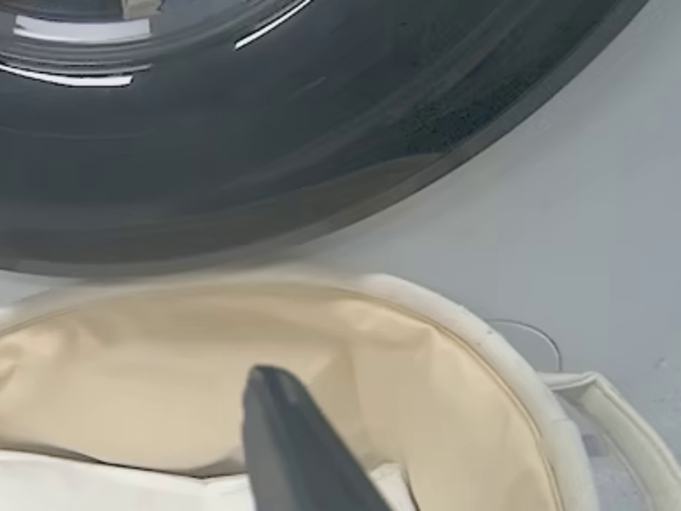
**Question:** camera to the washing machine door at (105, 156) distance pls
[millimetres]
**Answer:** about 382 millimetres

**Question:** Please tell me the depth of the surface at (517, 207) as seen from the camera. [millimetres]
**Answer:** about 492 millimetres

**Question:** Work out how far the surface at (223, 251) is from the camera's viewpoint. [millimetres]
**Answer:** about 425 millimetres

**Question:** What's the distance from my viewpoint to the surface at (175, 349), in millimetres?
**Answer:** about 483 millimetres

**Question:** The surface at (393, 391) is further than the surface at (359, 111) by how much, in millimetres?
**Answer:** about 102 millimetres

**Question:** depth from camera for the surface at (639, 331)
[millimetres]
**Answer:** about 572 millimetres

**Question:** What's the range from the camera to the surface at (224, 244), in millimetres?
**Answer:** about 420 millimetres

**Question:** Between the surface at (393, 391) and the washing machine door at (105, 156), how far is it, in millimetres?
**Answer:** about 208 millimetres

